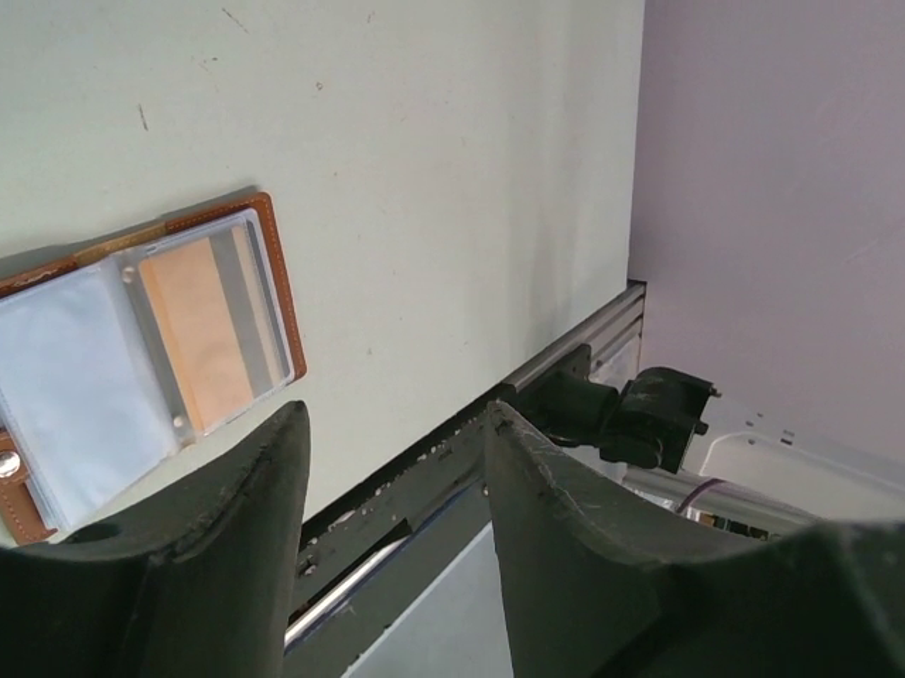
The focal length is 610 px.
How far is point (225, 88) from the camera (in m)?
0.28
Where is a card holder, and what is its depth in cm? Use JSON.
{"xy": [229, 363], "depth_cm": 29.4}
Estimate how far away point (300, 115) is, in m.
0.32
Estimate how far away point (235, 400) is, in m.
0.30
